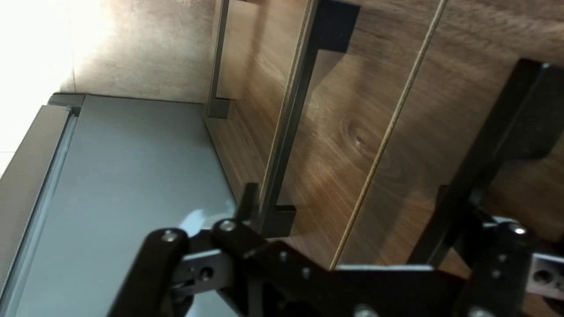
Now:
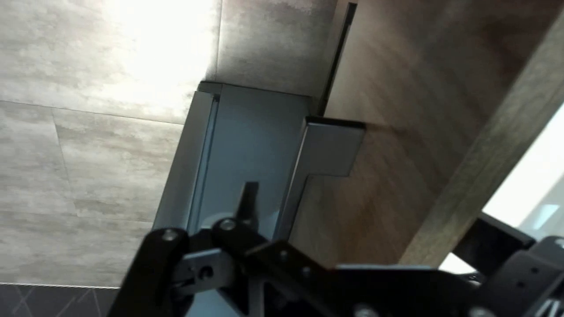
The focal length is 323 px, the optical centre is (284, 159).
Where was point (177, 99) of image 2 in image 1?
[21, 118]
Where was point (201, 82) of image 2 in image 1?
[54, 94]
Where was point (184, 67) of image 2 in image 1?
[25, 74]
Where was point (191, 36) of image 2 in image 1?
[29, 33]
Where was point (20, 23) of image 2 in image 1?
out of view
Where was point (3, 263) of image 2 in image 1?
out of view
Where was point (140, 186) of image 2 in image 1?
out of view
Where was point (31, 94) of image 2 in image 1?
out of view
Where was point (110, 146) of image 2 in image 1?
out of view
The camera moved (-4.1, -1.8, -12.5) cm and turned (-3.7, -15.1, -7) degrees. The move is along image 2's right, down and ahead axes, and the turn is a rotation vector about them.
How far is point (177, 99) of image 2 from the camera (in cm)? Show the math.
In image 1: (21, 118)
Lens distortion: small
With the camera's turn undone = (21, 118) rotated by (3.7, 15.1, 7) degrees = (144, 82)
Disparity in x = 144 - 177 = -33 px
Pixels from centre = 144 - 284 = -140 px
Depth = (focal length * move right - pixels from centre * move ahead) / disparity = (323 * (-4.1) - (-140) * (-12.5)) / (-33) = (-1324.3 - 1750) / (-33) = -3074.3 / (-33) = 93.2 cm
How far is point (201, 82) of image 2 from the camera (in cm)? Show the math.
In image 1: (54, 94)
Lens distortion: small
With the camera's turn undone = (54, 94) rotated by (3.7, 15.1, 7) degrees = (171, 62)
Disparity in x = 171 - 201 = -30 px
Pixels from centre = 171 - 284 = -113 px
Depth = (focal length * move right - pixels from centre * move ahead) / disparity = (323 * (-4.1) - (-113) * (-12.5)) / (-30) = (-1324.3 - 1412.5) / (-30) = -2736.8 / (-30) = 91.2 cm
